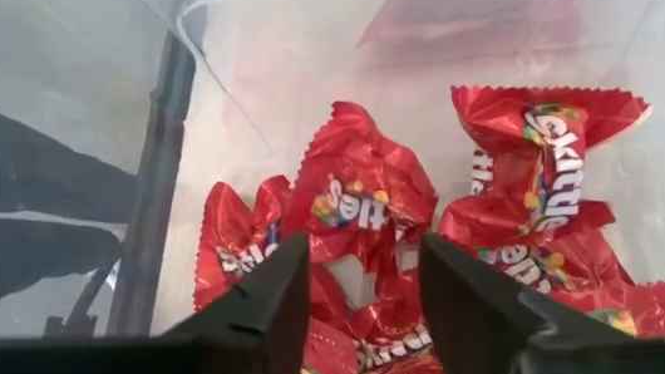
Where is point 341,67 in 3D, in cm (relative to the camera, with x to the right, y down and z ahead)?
(0.5, -6.5, 22.1)

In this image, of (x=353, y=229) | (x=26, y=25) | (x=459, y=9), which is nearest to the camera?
(x=353, y=229)

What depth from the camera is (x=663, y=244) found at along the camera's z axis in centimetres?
16.4

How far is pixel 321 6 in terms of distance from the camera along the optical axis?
23.5 cm

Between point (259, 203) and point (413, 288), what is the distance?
0.078 m

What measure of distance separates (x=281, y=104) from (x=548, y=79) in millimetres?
135

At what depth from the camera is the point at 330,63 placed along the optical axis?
0.224 m

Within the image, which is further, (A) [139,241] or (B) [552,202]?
(A) [139,241]

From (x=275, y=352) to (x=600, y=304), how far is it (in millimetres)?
131

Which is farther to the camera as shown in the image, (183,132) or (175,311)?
(183,132)

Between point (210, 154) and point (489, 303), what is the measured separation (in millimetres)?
186

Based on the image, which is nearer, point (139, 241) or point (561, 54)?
point (561, 54)

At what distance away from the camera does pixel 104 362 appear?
3.4 cm

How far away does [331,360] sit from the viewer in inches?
6.16

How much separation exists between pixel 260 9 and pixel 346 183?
14.8 centimetres

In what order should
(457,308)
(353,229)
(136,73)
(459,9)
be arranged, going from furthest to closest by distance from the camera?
(136,73), (459,9), (353,229), (457,308)

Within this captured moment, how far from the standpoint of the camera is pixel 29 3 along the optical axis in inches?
12.00

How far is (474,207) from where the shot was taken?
0.152 metres

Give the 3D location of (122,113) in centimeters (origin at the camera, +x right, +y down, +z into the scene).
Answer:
(-12.9, -4.5, 24.9)

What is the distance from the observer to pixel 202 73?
0.242m

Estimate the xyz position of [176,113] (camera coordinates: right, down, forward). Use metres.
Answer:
(-0.092, -0.043, 0.238)

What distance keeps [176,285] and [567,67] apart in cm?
22.0

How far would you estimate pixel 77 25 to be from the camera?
284 millimetres
